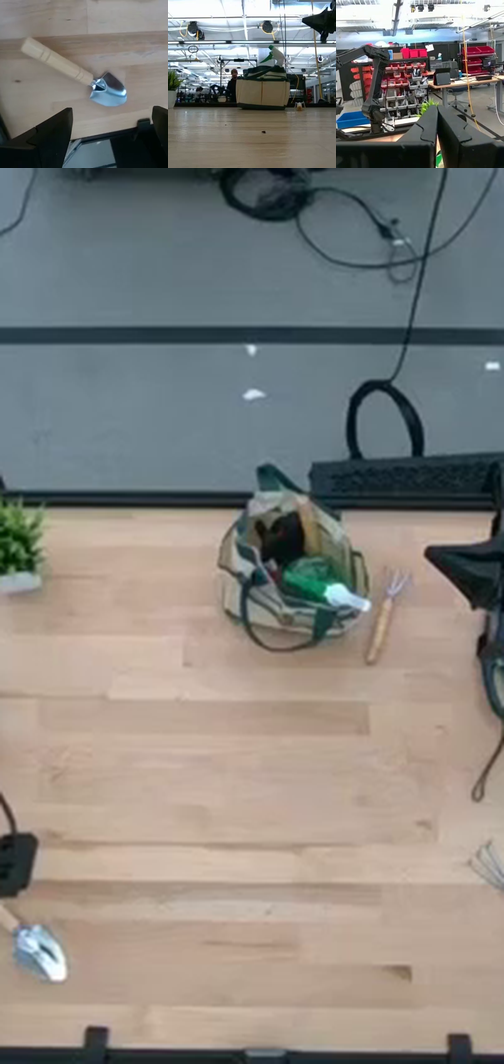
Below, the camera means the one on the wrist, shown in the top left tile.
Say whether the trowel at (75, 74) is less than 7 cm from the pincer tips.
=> No
